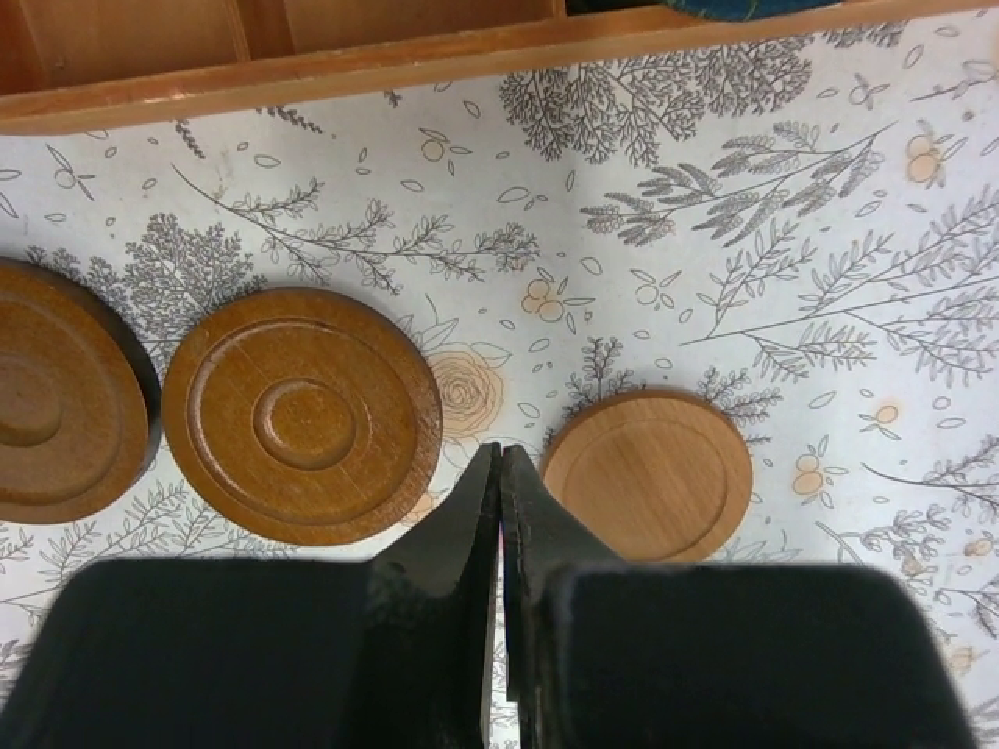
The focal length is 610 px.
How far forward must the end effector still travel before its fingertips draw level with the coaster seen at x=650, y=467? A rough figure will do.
5 cm
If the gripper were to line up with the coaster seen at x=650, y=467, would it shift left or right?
right
